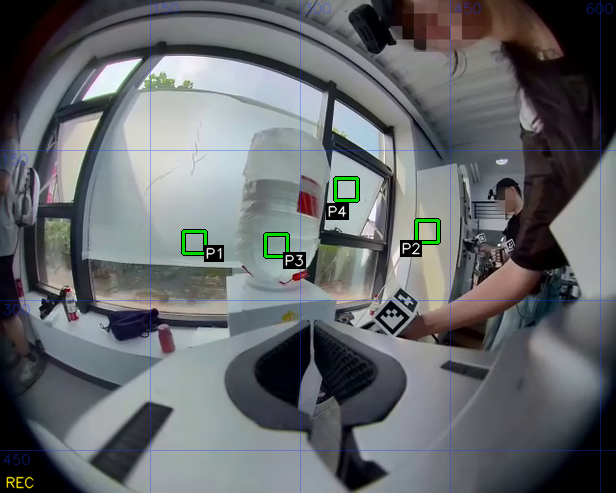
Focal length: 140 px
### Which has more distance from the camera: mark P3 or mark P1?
mark P1

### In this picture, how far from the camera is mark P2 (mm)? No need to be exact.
1131

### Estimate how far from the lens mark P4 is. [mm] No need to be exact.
1210

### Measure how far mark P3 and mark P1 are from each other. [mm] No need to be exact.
747

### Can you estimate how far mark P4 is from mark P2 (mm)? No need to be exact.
851

